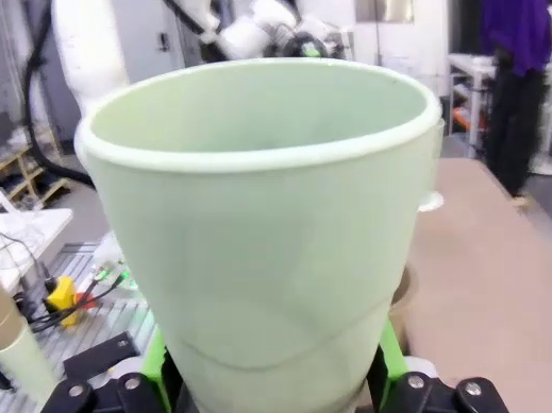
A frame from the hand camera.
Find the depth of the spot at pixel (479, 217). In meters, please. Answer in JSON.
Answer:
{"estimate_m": 0.631}
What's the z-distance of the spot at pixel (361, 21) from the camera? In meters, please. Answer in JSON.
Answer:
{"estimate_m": 3.582}
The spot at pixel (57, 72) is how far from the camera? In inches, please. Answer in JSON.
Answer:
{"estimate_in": 148.2}
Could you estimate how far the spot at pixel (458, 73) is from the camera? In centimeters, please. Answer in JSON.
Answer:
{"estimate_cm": 307.2}
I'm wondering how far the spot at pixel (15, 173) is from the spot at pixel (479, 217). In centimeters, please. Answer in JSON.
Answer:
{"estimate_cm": 323.8}
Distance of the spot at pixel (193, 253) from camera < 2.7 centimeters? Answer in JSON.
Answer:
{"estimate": false}
